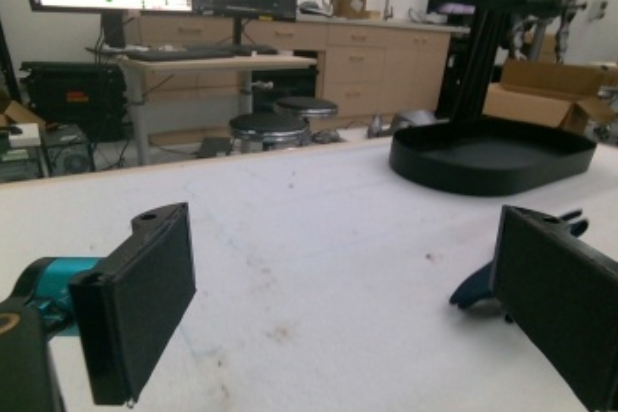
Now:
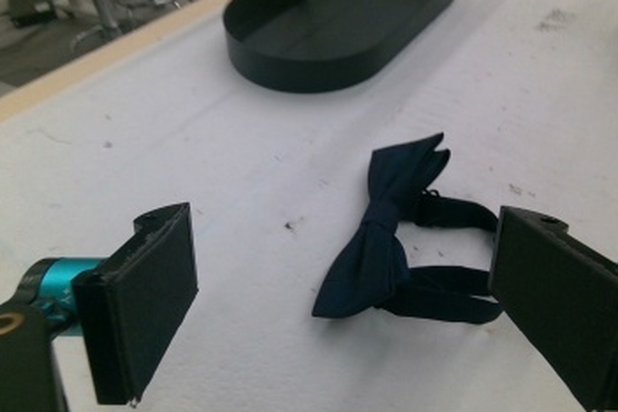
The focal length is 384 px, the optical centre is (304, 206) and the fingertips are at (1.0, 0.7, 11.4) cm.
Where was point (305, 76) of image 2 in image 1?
[451, 177]
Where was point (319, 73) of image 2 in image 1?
[462, 177]
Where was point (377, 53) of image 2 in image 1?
[515, 177]
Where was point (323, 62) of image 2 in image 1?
[469, 169]
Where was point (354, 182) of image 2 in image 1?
[487, 247]
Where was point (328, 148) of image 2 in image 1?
[466, 224]
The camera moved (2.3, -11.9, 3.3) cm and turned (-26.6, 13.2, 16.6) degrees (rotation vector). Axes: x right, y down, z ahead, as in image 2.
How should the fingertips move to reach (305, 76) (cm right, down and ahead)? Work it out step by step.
Same point in image 1: (451, 177)
Lens distortion: small
With the camera's turn undone = (451, 177) rotated by (26.6, -13.2, -16.6) degrees = (329, -50)
Disparity in y = -50 - 76 = -126 px
Pixels from centre = -50 - 206 = -256 px
Depth = (focal length * move down - pixels from centre * move ahead) / disparity = (384 * (-11.9) - (-256) * 3.3) / (-126) = (-4569.6 - (-844.8)) / (-126) = -3724.8 / (-126) = 29.6 cm
Right of the camera = (x - centre x) * depth / focal length = (305 - 304) * 29.6 / 384 = 0.1 cm
Down from the camera = (y - centre y) * depth / focal length = (76 - 206) * 29.6 / 384 = -10.0 cm
From the fingertips = (right, down, depth) - fingertips = (0.1, -10.0, 29.6) - (1.0, 0.7, 11.4) = (-0.9, -10.7, 18.2) cm
Between the fingers? no
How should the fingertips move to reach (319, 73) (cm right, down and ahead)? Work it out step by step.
Same point in image 1: (462, 177)
Lens distortion: small
With the camera's turn undone = (462, 177) rotated by (26.6, -13.2, -16.6) degrees = (340, -52)
Disparity in y = -52 - 73 = -125 px
Pixels from centre = -52 - 206 = -258 px
Depth = (focal length * move down - pixels from centre * move ahead) / disparity = (384 * (-11.9) - (-258) * 3.3) / (-125) = (-4569.6 - (-851.4)) / (-125) = -3718.2 / (-125) = 29.7 cm
Right of the camera = (x - centre x) * depth / focal length = (319 - 304) * 29.7 / 384 = 1.2 cm
Down from the camera = (y - centre y) * depth / focal length = (73 - 206) * 29.7 / 384 = -10.3 cm
From the fingertips = (right, down, depth) - fingertips = (1.2, -10.3, 29.7) - (1.0, 0.7, 11.4) = (0.2, -11.0, 18.3) cm
Between the fingers? no
